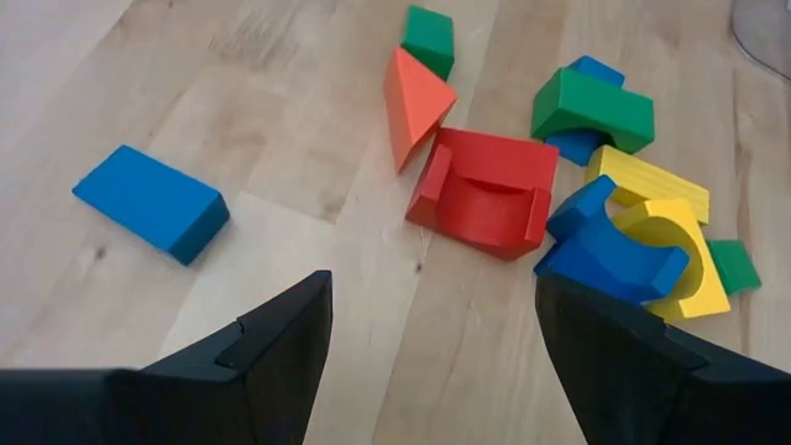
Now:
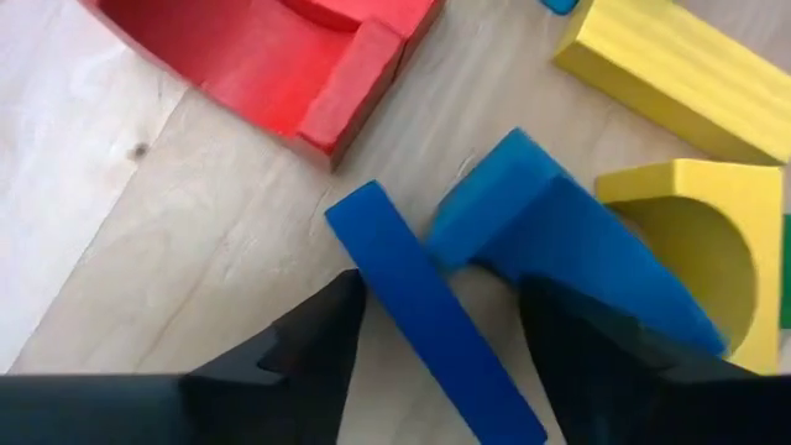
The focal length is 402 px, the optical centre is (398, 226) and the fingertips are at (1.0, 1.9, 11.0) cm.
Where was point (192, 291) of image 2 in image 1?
[462, 335]
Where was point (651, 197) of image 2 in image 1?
[639, 220]
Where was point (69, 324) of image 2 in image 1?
[407, 367]
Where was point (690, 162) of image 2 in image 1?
[652, 201]
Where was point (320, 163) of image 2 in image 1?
[514, 256]
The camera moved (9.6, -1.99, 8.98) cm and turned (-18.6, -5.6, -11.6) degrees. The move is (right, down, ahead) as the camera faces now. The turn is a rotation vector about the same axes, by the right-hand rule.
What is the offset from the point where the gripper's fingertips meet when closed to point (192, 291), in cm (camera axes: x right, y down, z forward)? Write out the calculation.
Same point in image 1: (462, 335)
Lens distortion: small
Corrected for the turn = (462, 335) rotated by (18.6, 5.6, 11.6) degrees = (490, 218)
Shift in x = 490 - 192 = 298 px
Pixels from centre = 490 - 398 = 92 px
Depth = (focal length * move right - pixels from centre * move ahead) / shift = (402 * 9.6 - 92 * 8.98) / 298 = (3859.2 - 826.16) / 298 = 3033.04 / 298 = 10.2 cm
Right of the camera = (x - centre x) * depth / focal length = (192 - 398) * 10.2 / 402 = -5.2 cm
Down from the camera = (y - centre y) * depth / focal length = (291 - 226) * 10.2 / 402 = 1.6 cm
Offset = (right, down, depth) - fingertips = (-5.2, 1.6, 10.2) - (1.0, 1.9, 11.0) = (-6.2, -0.3, -0.8) cm
Between the fingers? no
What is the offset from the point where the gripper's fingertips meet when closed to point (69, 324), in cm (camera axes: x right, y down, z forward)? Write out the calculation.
Same point in image 1: (407, 367)
Lens distortion: small
Corrected for the turn = (407, 367) rotated by (18.6, 5.6, 11.6) degrees = (431, 235)
Shift in x = 431 - 69 = 362 px
Pixels from centre = 431 - 398 = 33 px
Depth = (focal length * move right - pixels from centre * move ahead) / shift = (402 * 9.6 - 33 * 8.98) / 362 = (3859.2 - 296.34) / 362 = 3562.86 / 362 = 9.8 cm
Right of the camera ~ -8.2 cm
Down from the camera ~ 2.4 cm
Offset = (right, down, depth) - fingertips = (-8.2, 2.4, 9.8) - (1.0, 1.9, 11.0) = (-9.2, 0.5, -1.2) cm
Between the fingers? no
